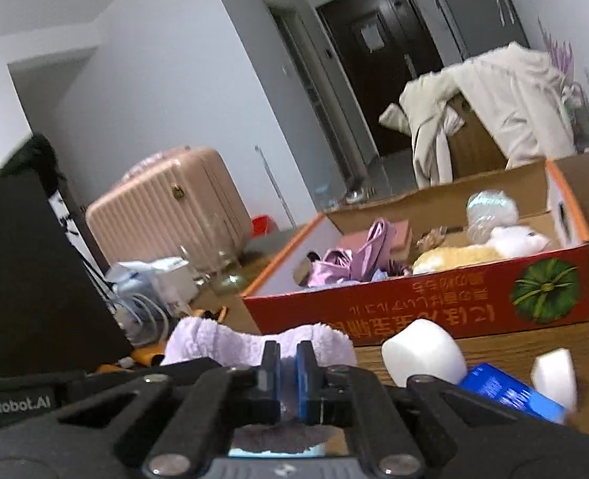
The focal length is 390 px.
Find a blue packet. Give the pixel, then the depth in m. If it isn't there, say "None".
<511, 391>, 0.20 meters
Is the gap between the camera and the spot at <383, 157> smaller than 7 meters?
yes
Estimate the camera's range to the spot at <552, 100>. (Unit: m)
Along the camera's viewing axis, the spot at <552, 100> is 0.87 meters out.
